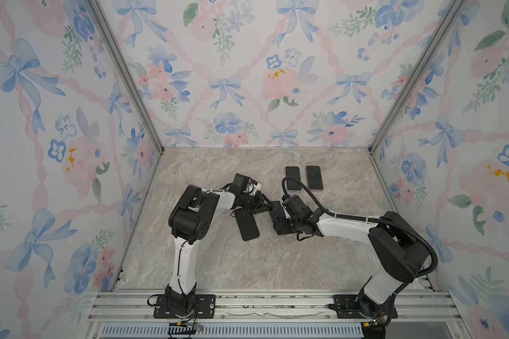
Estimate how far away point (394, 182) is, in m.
1.097
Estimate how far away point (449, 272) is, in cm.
83.6
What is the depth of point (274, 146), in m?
1.268
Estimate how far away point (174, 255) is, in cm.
60.8
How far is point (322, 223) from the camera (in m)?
0.641
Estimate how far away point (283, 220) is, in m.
0.841
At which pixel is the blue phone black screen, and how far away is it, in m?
(293, 173), 1.122 m
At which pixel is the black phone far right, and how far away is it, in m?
(314, 182), 1.086 m
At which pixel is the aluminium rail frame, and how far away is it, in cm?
(441, 306), 77.5 cm
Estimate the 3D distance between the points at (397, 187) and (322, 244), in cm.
49.9
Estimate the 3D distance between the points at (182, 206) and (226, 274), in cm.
38.8
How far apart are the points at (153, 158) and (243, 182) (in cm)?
62.9
